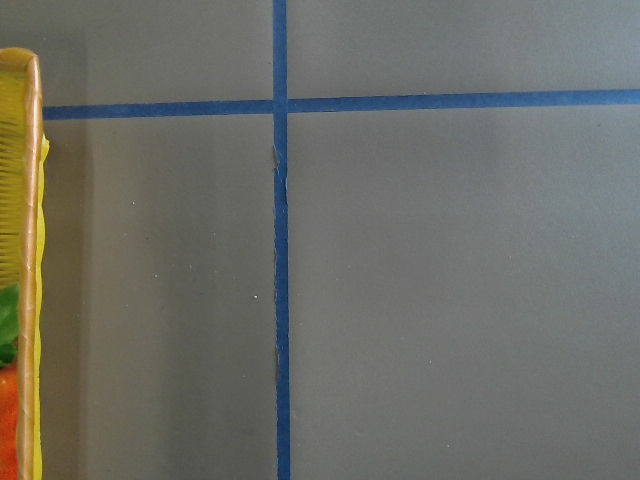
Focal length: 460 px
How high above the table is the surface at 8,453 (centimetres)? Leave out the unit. 3.6
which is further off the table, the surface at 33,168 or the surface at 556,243 surface at 33,168
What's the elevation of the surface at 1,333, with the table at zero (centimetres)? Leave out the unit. 2.6
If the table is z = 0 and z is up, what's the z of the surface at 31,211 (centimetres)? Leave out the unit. 6.3
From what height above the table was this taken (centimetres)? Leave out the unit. 34.0
